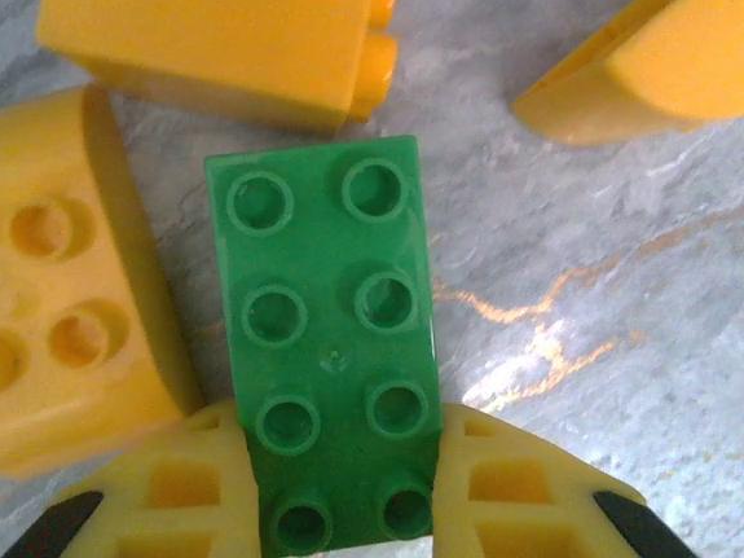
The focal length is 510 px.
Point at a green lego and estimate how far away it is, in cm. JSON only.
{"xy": [322, 246], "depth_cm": 7.1}
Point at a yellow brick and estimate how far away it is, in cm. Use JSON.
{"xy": [49, 334], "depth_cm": 7.1}
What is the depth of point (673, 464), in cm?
10.4
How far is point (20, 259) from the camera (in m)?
0.071
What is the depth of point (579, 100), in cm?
7.6
